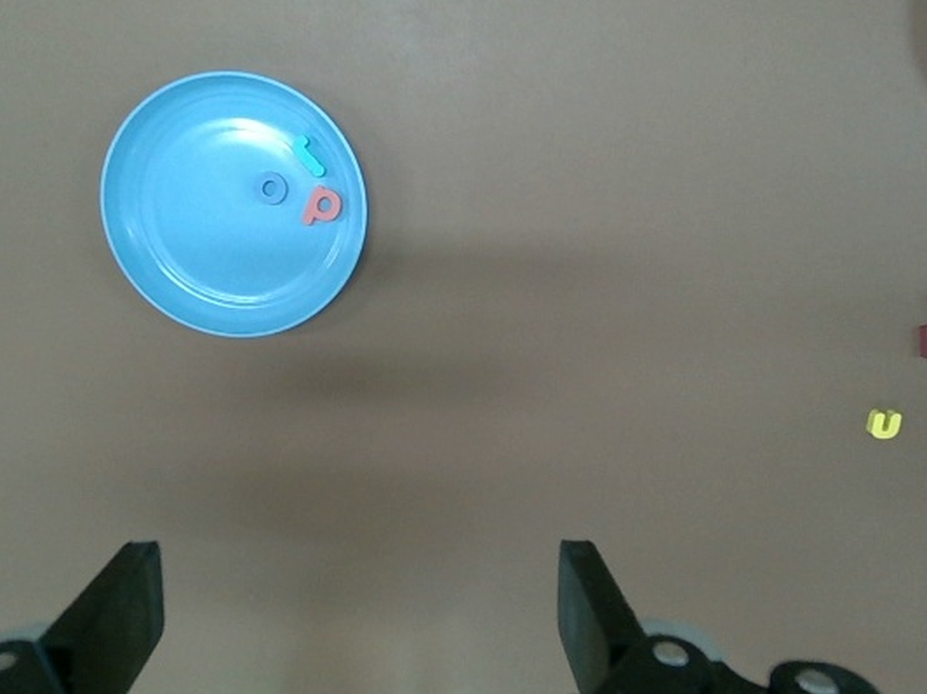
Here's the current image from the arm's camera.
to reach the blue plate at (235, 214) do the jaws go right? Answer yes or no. No.
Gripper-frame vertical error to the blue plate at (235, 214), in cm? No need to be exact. Up: 10 cm.
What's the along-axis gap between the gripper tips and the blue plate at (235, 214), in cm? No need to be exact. About 37 cm.
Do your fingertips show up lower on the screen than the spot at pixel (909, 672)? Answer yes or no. No.
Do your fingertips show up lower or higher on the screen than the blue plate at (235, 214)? Lower.
